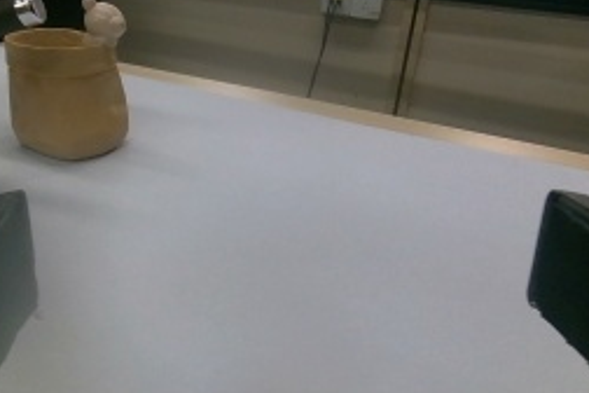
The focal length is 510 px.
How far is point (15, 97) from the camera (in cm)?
35.2
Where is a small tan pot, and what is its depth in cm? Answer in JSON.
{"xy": [68, 108], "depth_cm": 33.9}
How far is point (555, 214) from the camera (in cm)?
8.4
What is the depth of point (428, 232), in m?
0.297
